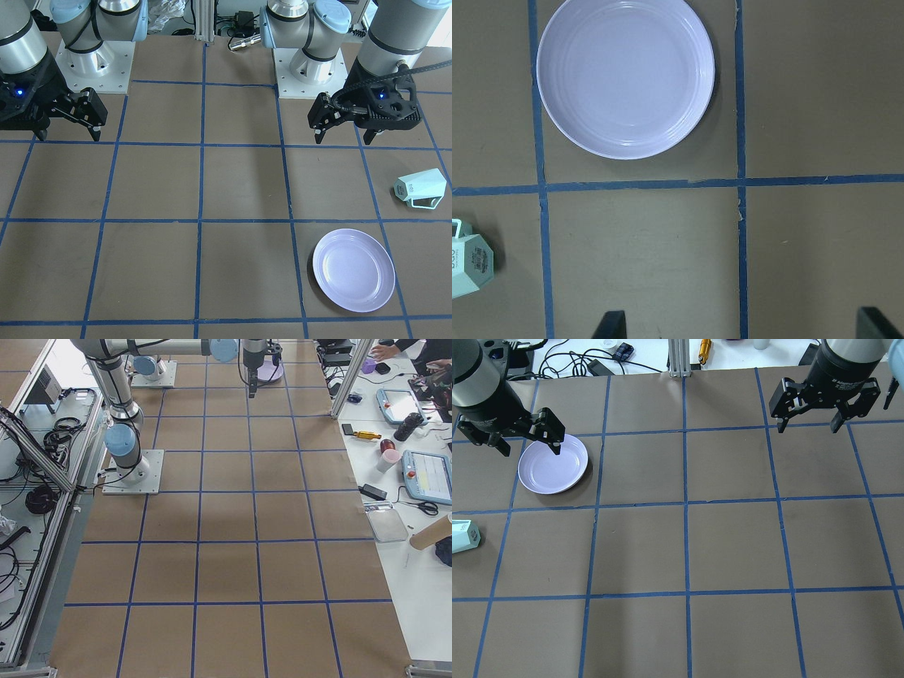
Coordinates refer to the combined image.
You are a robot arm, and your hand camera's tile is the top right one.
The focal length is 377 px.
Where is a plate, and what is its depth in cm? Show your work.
Pixel: (626, 70)
Edge pixels: (537, 73), (715, 73)
Size in pixels = 715 - 537 = 178 px
Physical size ~ 20.3 cm
Depth = focal length * physical size / size in pixels = 377 * 20.3 / 178 = 43.0 cm
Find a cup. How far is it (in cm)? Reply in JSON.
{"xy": [465, 266], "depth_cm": 41.0}
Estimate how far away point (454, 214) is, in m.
0.465
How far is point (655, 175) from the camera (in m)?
0.459
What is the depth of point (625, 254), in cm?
46.6
